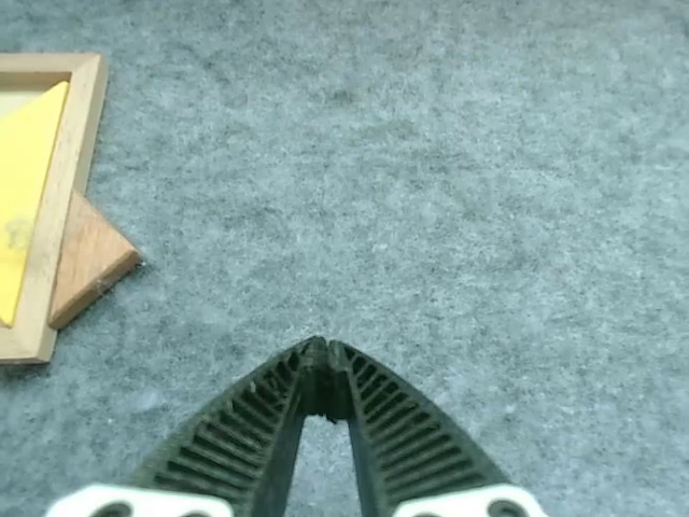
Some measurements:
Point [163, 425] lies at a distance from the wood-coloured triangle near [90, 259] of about 0.059 m.
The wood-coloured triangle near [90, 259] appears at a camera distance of 0.160 m.
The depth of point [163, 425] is 0.150 m.
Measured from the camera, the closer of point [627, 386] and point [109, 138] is point [627, 386].
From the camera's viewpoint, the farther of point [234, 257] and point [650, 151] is point [650, 151].
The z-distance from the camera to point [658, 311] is 0.172 m.
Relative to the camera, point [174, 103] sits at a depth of 0.196 m.
